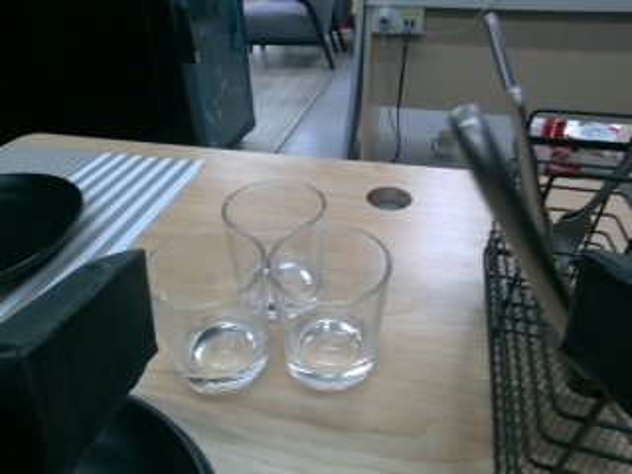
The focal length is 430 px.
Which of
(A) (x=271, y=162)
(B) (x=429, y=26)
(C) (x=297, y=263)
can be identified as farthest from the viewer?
(B) (x=429, y=26)

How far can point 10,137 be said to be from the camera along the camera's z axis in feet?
4.41

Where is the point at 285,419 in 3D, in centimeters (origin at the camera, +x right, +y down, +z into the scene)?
(-1.9, 11.2, 26.3)

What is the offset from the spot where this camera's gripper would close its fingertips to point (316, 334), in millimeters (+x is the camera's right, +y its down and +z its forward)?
(-10, 50, 134)

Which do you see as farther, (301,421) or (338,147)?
(338,147)

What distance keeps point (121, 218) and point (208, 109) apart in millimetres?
1407

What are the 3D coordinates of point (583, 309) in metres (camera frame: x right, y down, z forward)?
(0.053, 0.014, 0.084)

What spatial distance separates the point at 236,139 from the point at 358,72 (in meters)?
0.70

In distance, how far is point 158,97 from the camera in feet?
4.71

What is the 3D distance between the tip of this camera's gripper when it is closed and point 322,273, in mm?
201

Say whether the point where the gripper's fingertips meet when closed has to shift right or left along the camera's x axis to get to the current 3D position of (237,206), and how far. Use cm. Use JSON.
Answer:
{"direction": "left", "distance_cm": 6.8}

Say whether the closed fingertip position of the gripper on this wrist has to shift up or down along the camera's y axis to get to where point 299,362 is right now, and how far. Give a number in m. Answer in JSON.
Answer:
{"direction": "down", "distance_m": 0.072}

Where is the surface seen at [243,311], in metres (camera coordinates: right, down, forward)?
(-0.041, 0.042, 0.244)

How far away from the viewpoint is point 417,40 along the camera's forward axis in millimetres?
1462

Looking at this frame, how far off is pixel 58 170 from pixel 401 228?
43.5cm

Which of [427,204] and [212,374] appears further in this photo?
[427,204]

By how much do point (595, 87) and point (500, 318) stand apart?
151.6 centimetres

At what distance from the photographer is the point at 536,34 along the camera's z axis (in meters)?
1.38

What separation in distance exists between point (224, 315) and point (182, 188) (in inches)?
11.82

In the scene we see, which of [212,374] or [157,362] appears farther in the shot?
[157,362]

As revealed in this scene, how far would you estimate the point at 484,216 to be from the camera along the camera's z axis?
1.437 ft

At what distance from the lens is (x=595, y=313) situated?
8.1 centimetres

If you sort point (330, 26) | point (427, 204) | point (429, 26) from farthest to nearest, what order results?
point (330, 26)
point (429, 26)
point (427, 204)

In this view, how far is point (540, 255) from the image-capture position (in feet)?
0.28

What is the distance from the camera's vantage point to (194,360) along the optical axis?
256mm

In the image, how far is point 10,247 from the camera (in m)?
0.40

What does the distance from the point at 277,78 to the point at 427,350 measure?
303.9 cm
